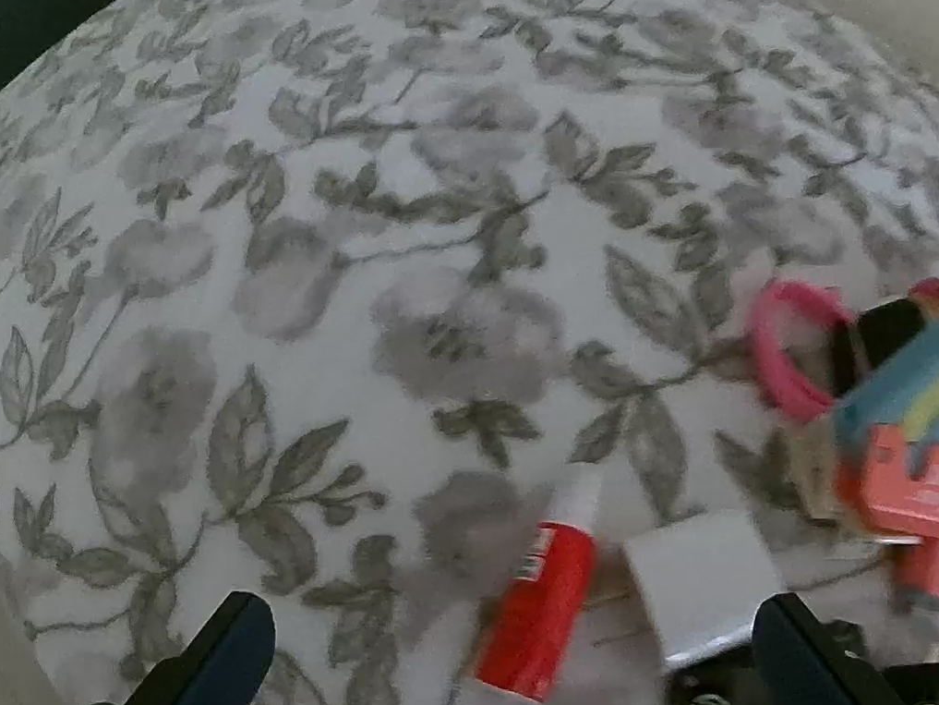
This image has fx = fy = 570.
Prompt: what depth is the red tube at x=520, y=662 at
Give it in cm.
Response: It's about 14.9 cm away.

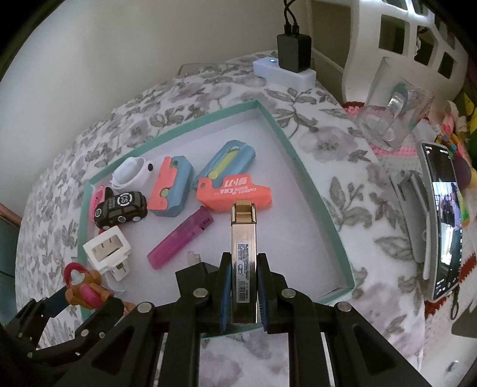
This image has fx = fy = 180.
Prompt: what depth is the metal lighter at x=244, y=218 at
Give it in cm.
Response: It's about 11.8 cm away.

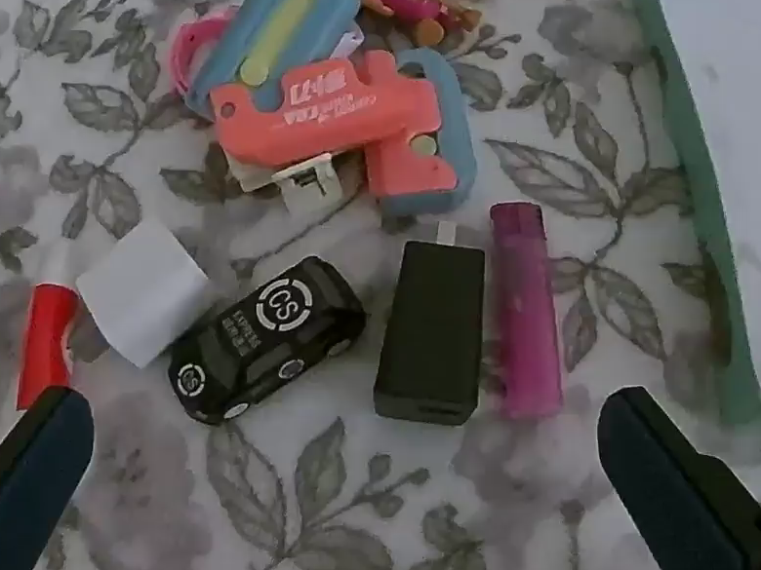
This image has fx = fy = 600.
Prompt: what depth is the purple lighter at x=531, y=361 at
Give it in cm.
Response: It's about 19.5 cm away.

